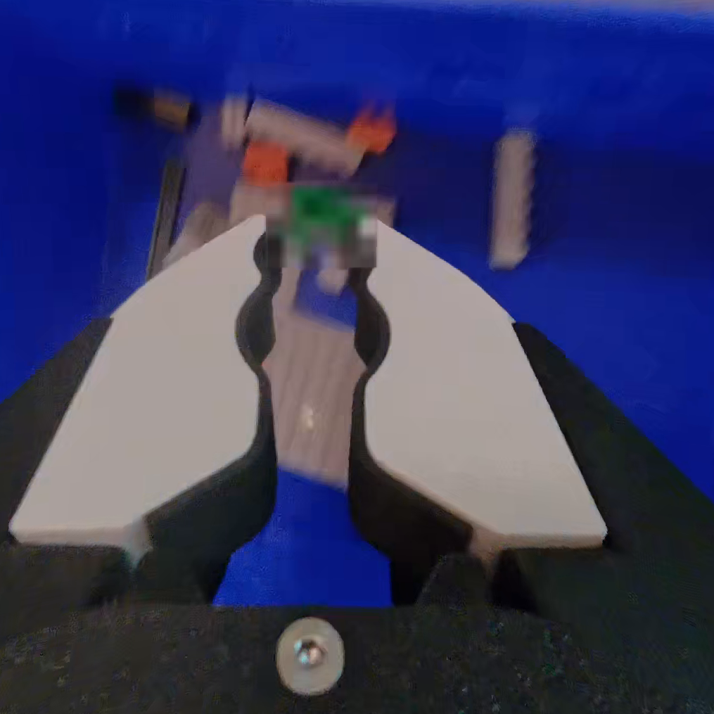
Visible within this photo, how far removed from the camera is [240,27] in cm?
13.8

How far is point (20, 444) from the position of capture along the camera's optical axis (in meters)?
0.072

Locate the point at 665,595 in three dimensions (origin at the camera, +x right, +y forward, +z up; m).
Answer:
(0.031, 0.065, -0.023)

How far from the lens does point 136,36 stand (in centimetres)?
15.2

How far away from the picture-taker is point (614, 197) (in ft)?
0.705

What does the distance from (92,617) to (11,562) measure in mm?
14

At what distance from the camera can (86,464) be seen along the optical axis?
2.77 inches

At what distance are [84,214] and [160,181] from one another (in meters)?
0.033

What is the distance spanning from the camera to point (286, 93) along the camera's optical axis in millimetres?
191

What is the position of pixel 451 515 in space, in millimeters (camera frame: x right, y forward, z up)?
(10, 70, -17)

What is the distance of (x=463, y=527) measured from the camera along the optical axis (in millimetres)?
69

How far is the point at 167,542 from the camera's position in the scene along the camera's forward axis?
0.067 m

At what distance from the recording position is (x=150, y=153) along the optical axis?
0.225m

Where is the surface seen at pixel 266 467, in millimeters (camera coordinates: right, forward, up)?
(-12, 77, -14)
